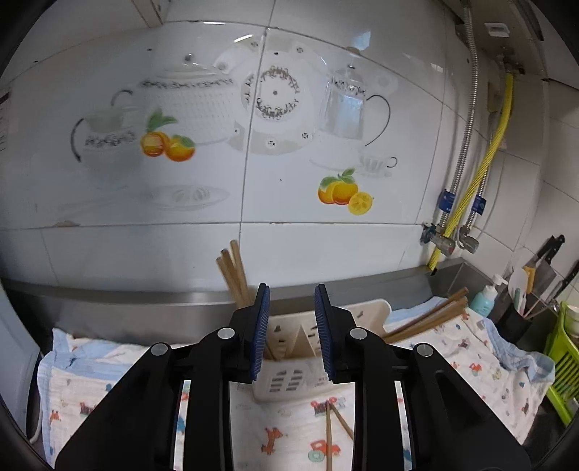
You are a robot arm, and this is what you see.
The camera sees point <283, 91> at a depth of 0.22 m.
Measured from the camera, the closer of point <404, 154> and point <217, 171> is point <217, 171>.
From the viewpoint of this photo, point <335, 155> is 0.28 m away.
